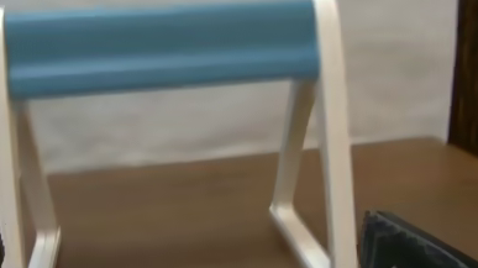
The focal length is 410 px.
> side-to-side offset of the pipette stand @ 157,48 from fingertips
24 millimetres to the left, more or less.
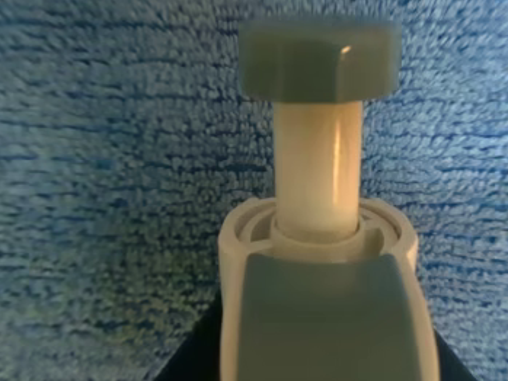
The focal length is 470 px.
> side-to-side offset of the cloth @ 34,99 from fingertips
58 millimetres to the left, more or less.
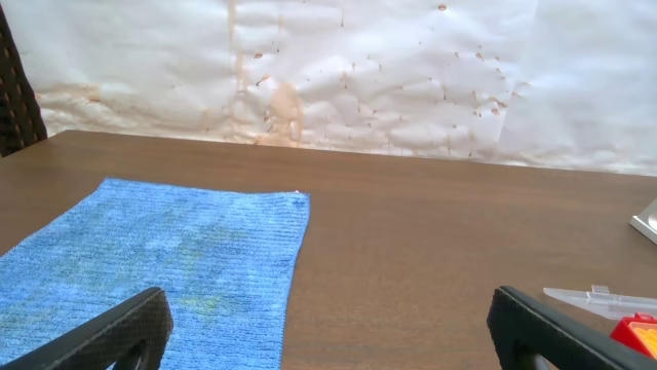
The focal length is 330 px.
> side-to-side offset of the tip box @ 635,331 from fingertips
254 millimetres to the right, more or less.
